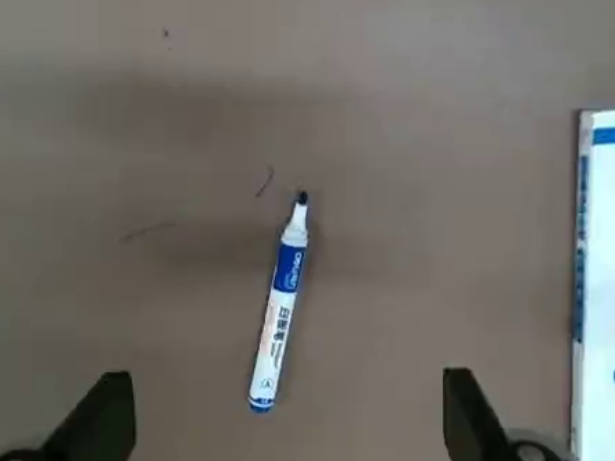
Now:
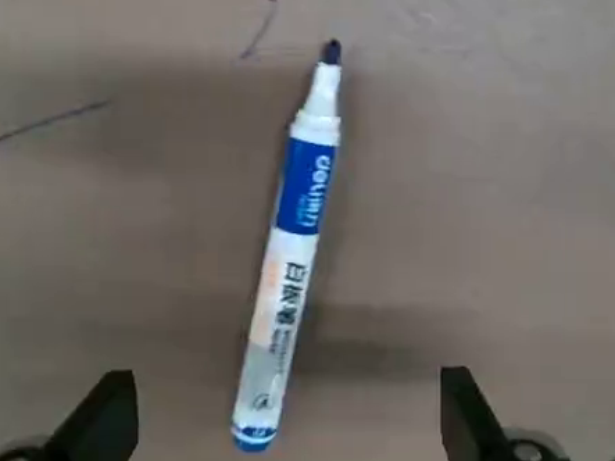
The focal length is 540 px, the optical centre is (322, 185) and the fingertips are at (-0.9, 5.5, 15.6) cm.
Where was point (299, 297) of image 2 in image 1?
[286, 326]
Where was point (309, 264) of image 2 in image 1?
[291, 308]
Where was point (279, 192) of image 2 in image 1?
[275, 270]
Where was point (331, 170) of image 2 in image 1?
[302, 259]
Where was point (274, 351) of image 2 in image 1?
[272, 355]
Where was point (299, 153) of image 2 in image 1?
[285, 251]
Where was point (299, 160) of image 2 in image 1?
[285, 254]
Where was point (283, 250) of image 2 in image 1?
[278, 301]
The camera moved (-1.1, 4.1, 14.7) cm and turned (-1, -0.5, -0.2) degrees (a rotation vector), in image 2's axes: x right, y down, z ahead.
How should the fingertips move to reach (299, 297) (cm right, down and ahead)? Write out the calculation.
In image 1: (286, 326)
Lens distortion: small, but there's too little parallax to triangulate reliably
Depth by eye: about 17.0 cm
Right of the camera = (x - centre x) * depth / focal length = (299 - 322) * 17.0 / 540 = -0.7 cm
Down from the camera = (y - centre y) * depth / focal length = (297 - 185) * 17.0 / 540 = 3.5 cm
From the fingertips = (right, down, depth) - fingertips = (-0.7, 3.5, 17.0) - (-0.9, 5.5, 15.6) = (0.2, -2.0, 1.4) cm
If I closed now, would that point be between the fingertips? no
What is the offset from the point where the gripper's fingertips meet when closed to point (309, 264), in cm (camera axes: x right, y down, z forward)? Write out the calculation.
In image 1: (291, 308)
Lens distortion: small
With the camera's turn undone = (291, 308) rotated by (1, 0.5, 0.2) degrees = (295, 298)
Shift in y = 298 - 264 = 34 px
Pixels from centre = 298 - 185 = 113 px
Depth = (focal length * move down - pixels from centre * move ahead) / shift = (540 * 4.1 - 113 * 14.7) / 34 = (2214 - 1661.1) / 34 = 552.9 / 34 = 16.3 cm
Right of the camera = (x - centre x) * depth / focal length = (309 - 322) * 16.3 / 540 = -0.4 cm
Down from the camera = (y - centre y) * depth / focal length = (264 - 185) * 16.3 / 540 = 2.4 cm
From the fingertips = (right, down, depth) - fingertips = (-0.4, 2.4, 16.3) - (-0.9, 5.5, 15.6) = (0.5, -3.1, 0.7) cm
If I closed now, would that point be between the fingertips? no
